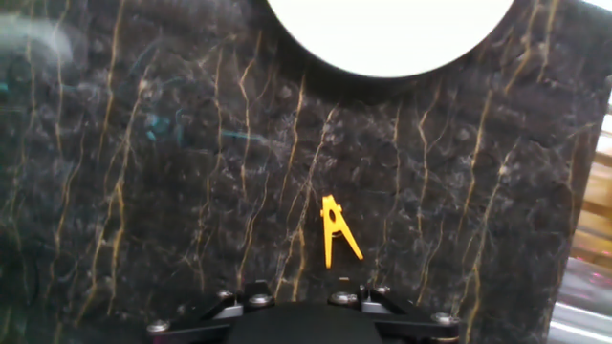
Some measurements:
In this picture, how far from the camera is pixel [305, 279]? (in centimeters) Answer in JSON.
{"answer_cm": 35.9}

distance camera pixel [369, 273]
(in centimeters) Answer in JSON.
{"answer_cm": 35.9}

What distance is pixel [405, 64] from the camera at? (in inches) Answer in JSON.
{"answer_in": 12.9}

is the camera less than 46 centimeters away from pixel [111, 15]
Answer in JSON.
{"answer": true}

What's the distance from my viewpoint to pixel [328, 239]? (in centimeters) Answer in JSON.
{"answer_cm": 34.6}

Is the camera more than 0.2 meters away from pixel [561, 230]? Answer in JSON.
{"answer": true}

